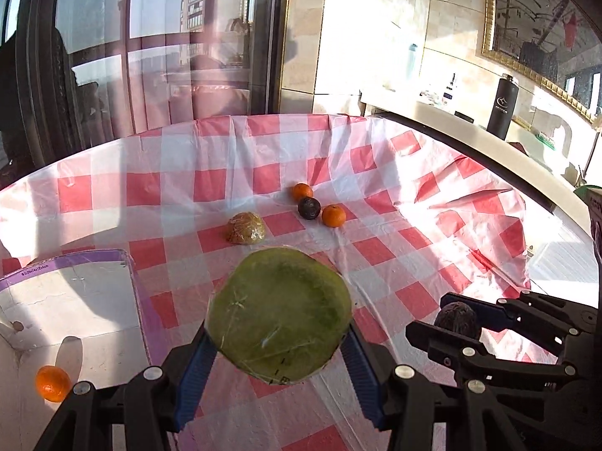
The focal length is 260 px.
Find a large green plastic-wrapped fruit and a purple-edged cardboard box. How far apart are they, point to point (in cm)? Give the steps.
Large green plastic-wrapped fruit: pixel (278, 314), depth ≈ 10.3 cm
Purple-edged cardboard box: pixel (71, 318), depth ≈ 22.2 cm
Difference across the image ≈ 24.6 cm
Depth difference = 22.2 - 10.3 = 11.9 cm
Straight-line distance = √(difference across the image² + depth difference²) = √(24.6² + 11.9²) = 27.3 cm
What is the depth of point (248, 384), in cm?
24.1
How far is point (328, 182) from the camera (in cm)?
51.0
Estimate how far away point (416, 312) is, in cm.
31.8
